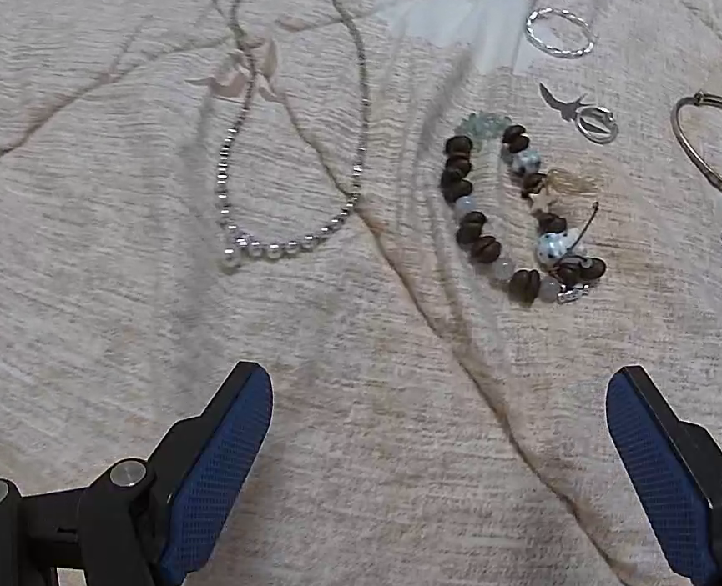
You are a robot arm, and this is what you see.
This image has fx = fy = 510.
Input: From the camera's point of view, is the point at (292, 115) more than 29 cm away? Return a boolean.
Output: false
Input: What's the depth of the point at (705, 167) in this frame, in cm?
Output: roughly 19.7 cm
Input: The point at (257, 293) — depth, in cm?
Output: roughly 16.7 cm
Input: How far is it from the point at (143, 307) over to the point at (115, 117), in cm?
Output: roughly 8.5 cm
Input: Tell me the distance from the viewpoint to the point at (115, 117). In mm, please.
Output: roughly 188 mm
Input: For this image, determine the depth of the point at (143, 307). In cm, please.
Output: roughly 16.3 cm
